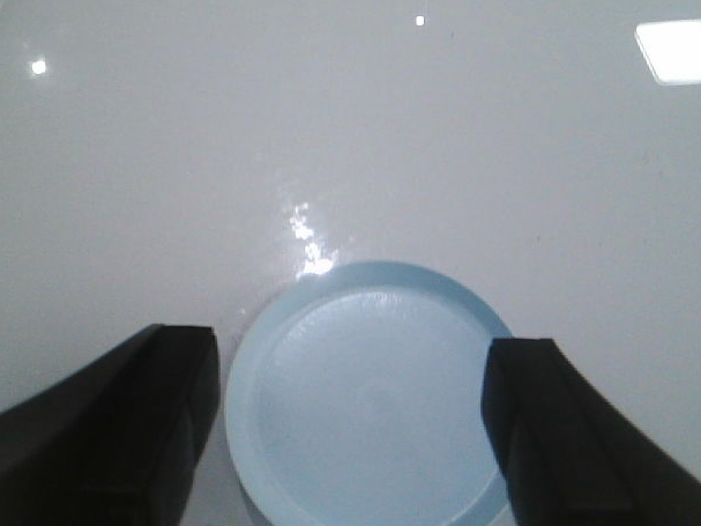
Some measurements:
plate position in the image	(367, 405)
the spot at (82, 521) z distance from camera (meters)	0.08
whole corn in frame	False
